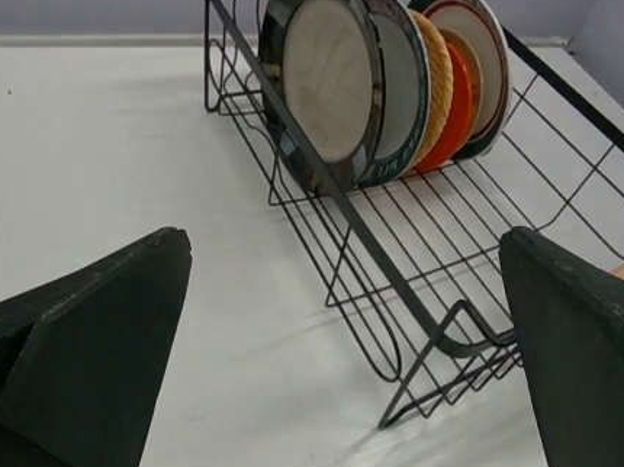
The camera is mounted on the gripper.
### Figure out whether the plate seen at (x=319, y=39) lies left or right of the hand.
left

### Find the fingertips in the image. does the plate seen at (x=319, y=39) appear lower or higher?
higher

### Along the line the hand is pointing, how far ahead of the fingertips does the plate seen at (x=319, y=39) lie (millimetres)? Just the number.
350

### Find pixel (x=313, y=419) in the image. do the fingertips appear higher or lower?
higher

